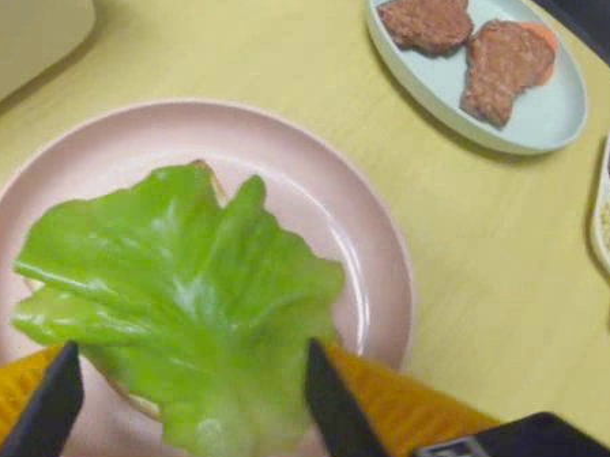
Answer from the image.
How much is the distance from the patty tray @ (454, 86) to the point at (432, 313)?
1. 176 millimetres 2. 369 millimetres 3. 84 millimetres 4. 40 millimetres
1. 176 millimetres

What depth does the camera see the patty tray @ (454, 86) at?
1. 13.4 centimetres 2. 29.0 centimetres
2. 29.0 centimetres

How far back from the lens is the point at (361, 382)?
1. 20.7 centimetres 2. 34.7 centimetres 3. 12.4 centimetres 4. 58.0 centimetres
3. 12.4 centimetres

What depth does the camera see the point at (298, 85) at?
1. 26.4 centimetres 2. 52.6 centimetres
1. 26.4 centimetres

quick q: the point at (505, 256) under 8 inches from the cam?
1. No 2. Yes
1. No

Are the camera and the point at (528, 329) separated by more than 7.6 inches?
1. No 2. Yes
2. Yes

